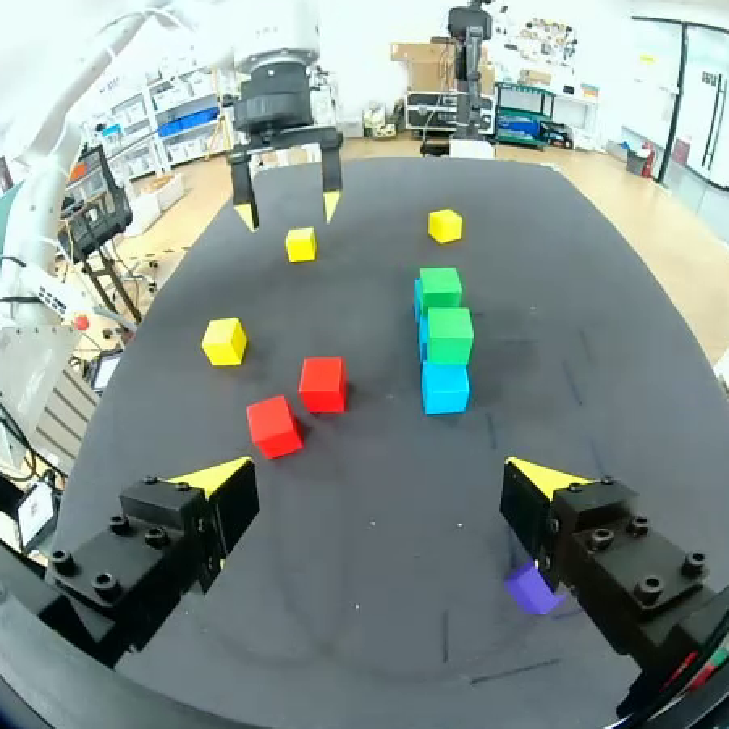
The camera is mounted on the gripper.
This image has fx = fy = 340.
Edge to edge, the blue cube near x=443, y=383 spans 33 mm.
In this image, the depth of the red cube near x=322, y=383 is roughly 240 mm.
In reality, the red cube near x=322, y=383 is 33 mm wide.
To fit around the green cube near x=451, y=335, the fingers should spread 31 mm.
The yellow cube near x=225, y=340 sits 271 mm from the camera.
